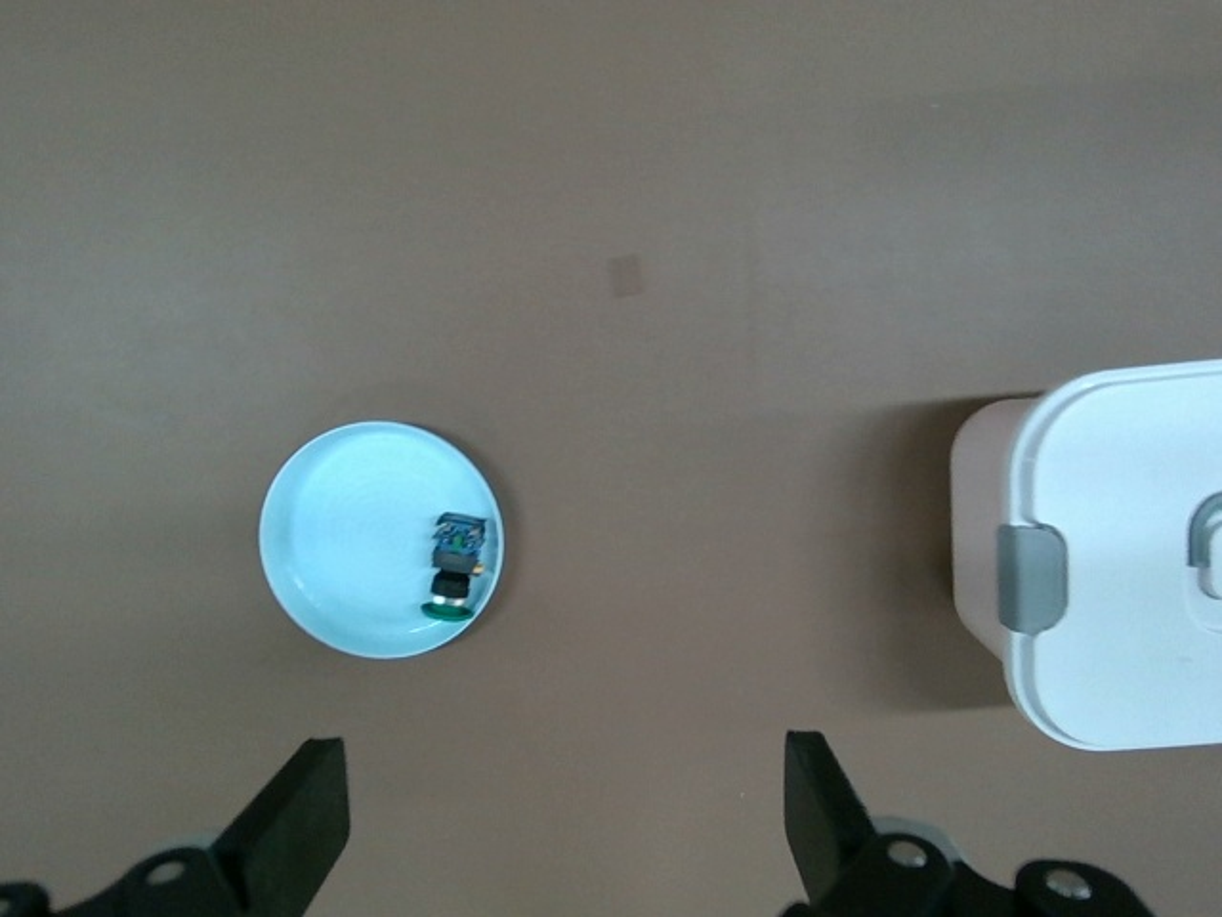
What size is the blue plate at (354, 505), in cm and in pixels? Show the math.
Real size ≈ 18.7 cm
Edges: (260, 540), (503, 540)
Size in pixels = 503 − 260 = 243 px
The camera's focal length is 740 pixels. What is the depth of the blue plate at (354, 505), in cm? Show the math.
Distance = focal length × real size / size in pixels = 740 × 18.7 / 243 = 56.9 cm
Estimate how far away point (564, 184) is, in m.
0.553
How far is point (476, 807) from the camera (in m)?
0.616
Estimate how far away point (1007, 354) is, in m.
0.576
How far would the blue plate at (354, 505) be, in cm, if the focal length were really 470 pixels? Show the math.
Distance = focal length × real size / size in pixels = 470 × 18.7 / 243 = 36.2 cm
